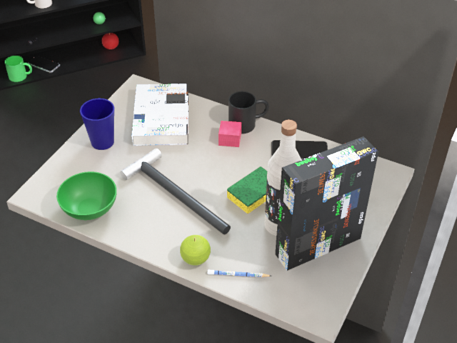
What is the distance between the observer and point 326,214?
149.6 centimetres

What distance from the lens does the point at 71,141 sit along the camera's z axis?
6.080ft

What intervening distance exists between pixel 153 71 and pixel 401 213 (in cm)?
181.0

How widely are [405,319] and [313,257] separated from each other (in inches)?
13.47

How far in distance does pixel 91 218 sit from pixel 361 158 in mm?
615

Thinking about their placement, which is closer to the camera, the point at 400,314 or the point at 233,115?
the point at 400,314

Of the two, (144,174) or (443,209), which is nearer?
(443,209)

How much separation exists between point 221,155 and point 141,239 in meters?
0.325

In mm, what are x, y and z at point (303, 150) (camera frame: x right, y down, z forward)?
(187, -53, 1819)

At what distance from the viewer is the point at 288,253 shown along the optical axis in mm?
1525

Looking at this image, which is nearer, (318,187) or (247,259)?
(318,187)

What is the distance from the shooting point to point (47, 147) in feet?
10.487

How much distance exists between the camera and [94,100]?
5.904 feet

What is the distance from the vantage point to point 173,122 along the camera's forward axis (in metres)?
1.853

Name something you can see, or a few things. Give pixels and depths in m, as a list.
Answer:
- pencil (237, 274): 1.550 m
- book (161, 115): 1.872 m

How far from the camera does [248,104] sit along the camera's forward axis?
1.886 metres

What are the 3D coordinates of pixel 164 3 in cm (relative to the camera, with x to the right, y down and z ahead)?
(-17.8, -46.6, 202.5)

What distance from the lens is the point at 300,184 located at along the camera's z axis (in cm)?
138.1
